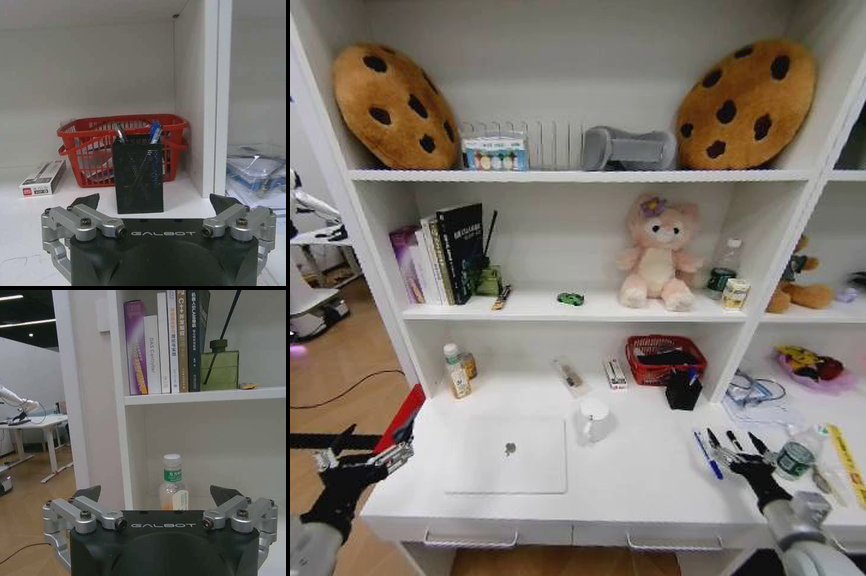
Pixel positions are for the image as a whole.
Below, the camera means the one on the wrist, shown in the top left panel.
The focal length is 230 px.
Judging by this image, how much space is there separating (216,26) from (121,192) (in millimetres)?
274

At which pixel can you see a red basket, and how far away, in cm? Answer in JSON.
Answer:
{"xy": [96, 125], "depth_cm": 58.1}

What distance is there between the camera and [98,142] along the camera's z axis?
0.413 metres

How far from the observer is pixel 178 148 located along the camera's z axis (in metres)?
0.433

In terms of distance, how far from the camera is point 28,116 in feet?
1.892

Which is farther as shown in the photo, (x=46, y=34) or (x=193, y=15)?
(x=46, y=34)

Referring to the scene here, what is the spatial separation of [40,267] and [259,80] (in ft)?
1.981

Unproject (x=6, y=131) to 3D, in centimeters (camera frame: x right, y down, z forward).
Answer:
(-34.2, -2.9, 58.2)

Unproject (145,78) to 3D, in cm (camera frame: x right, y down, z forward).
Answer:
(0.5, -15.6, 57.0)

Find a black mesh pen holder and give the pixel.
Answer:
(139, 176)

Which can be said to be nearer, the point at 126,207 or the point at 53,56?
the point at 126,207

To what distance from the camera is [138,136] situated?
39.8 cm

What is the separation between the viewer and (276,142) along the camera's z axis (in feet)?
2.083

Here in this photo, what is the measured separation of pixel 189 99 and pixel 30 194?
0.346m

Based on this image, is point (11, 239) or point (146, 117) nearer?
point (11, 239)

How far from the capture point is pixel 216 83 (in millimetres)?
347

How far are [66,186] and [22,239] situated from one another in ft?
0.540

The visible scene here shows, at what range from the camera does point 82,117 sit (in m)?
0.585

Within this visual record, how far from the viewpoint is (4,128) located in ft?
1.905
